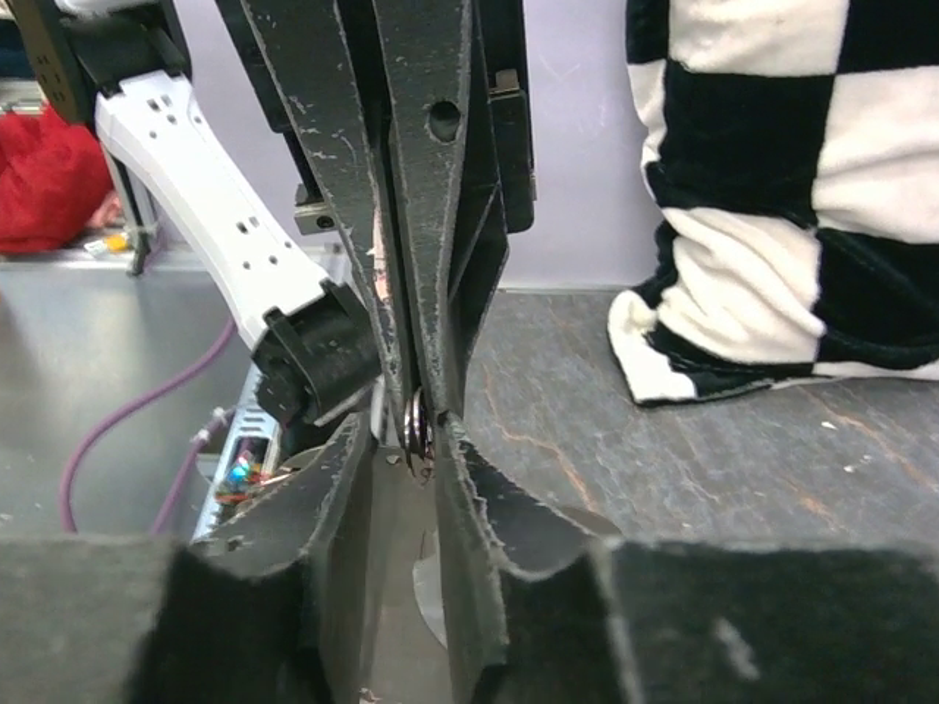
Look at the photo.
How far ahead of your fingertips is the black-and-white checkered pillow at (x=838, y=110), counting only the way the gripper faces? 31.9 centimeters.
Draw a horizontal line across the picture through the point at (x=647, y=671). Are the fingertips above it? Yes.
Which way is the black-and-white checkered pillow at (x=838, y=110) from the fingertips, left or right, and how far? Right: 29.4 centimeters.
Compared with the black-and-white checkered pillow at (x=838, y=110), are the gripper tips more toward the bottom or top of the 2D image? Bottom.
